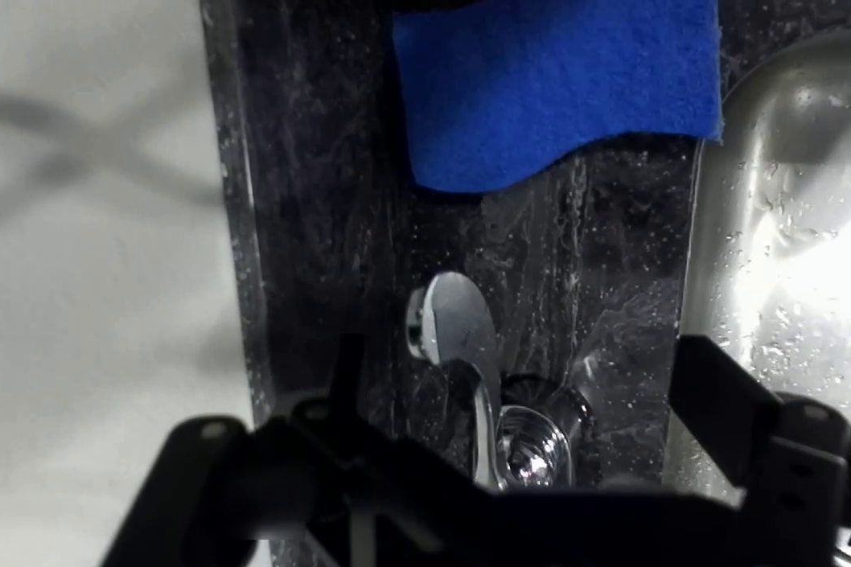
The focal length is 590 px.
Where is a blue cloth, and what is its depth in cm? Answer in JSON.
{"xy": [555, 88], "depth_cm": 20.9}
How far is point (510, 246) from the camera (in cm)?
25.9
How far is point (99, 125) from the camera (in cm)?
14.9
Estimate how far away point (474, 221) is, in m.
0.264
